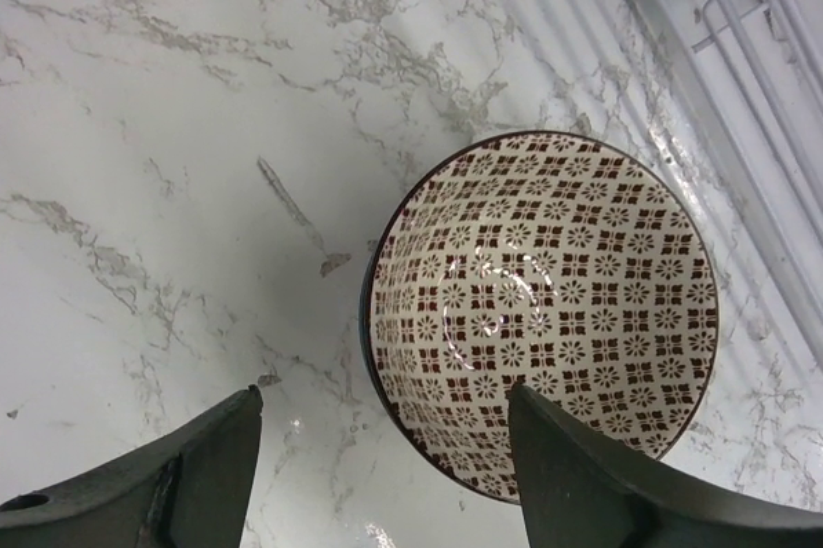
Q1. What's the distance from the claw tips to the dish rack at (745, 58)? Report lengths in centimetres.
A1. 25.6 cm, roughly.

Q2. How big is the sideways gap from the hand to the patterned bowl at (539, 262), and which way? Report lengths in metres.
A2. About 0.061 m right, I think.

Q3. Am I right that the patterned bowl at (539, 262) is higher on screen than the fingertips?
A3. Yes.

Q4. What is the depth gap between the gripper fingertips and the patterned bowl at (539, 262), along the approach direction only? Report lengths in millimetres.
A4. About 78 mm along the axis.

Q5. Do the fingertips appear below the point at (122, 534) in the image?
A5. No.

